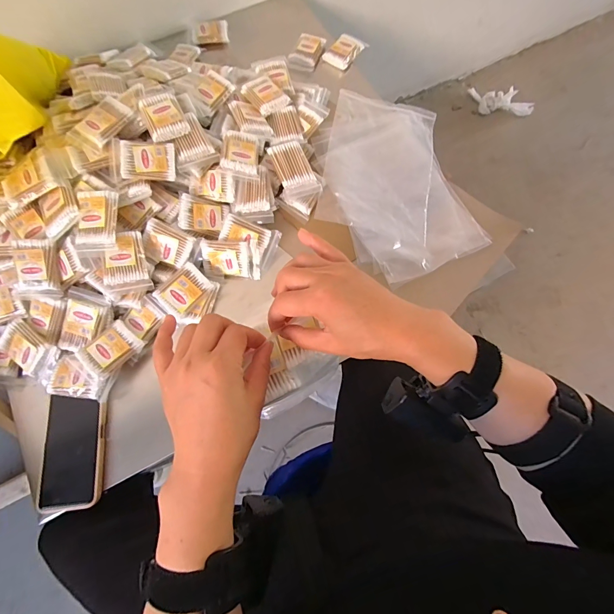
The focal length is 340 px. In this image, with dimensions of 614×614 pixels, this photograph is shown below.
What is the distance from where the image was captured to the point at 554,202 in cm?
116.5

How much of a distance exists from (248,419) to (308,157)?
0.518 metres

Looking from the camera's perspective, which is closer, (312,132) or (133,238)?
(133,238)

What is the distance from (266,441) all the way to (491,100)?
1.458 metres

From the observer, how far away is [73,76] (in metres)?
0.635

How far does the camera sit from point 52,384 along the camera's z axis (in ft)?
1.556

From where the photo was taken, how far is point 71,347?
0.481 metres

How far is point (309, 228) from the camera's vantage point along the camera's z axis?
1.895 feet

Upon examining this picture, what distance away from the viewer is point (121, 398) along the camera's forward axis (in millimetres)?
504

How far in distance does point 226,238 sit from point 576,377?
108.0 cm

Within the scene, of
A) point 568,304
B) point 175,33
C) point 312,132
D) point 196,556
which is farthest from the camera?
point 568,304

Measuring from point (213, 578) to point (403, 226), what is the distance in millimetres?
524

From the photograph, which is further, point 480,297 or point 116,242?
point 480,297

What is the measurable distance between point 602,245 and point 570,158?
1.301 feet

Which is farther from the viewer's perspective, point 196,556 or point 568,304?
point 568,304

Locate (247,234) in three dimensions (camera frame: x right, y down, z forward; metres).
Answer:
(-0.094, -0.115, 0.532)

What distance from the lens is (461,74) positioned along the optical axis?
4.577 ft

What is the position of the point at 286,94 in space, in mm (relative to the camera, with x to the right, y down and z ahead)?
(-37, -382, 604)

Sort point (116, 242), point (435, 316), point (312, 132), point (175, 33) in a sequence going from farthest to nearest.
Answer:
point (175, 33) → point (312, 132) → point (116, 242) → point (435, 316)

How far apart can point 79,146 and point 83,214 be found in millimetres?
111

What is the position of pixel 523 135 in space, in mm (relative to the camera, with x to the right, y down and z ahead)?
(841, -668, 1306)

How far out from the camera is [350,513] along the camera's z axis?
36.8 cm

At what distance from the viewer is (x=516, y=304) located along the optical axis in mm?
1065
